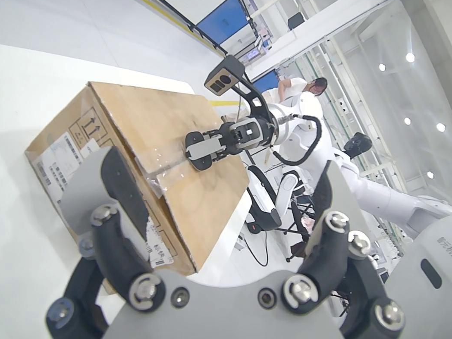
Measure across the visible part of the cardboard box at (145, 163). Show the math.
Real size ≈ 27.9 cm
Endpoints: (58, 114), (232, 212)
Size in the image = √((232 - 58)² + (212 - 114)²) = 200 px
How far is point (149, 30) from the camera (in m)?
2.385
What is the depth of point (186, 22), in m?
3.813
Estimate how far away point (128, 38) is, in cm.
190.0
